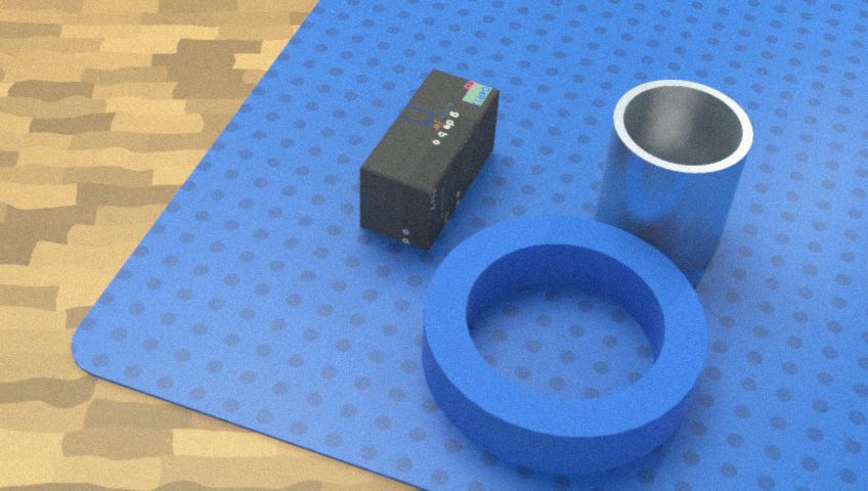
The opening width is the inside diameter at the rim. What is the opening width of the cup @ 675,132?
Approx. 2 in.
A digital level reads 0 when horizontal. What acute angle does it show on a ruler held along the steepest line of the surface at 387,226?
Approx. 90°.
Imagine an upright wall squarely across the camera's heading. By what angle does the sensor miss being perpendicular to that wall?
Approx. 43°.
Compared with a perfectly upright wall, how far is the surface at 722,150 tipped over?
Approx. 0°.
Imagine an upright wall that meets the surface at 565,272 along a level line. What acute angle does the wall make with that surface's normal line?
Approx. 90°.
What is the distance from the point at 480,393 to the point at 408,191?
Approx. 4 in.
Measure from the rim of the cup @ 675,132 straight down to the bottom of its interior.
Approx. 2 in.
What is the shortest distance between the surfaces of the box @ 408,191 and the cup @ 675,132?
Approx. 2 in.
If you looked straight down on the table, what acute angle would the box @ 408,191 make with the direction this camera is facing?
Approx. 22°.
